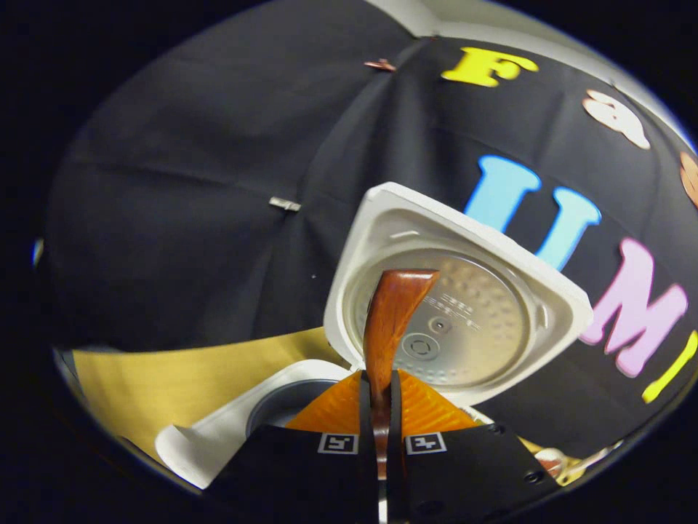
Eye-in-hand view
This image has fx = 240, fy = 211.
Find the difference in distance from the camera, the lid near (x=487, y=320) versus the spoon handle near (x=389, y=320). That's about 1.8 inches.
Depth of the spot at (x=507, y=364) from the viewer? Maybe 5.8 inches.
What's the distance from my viewpoint to the spot at (x=400, y=167)? The camera is 24.2 inches from the spot at (x=400, y=167).
Depth of the spot at (x=374, y=212) from the viewer? 5.7 inches or so.
Are the camera and the spot at (x=358, y=262) more than 5 inches apart? True or false? True.
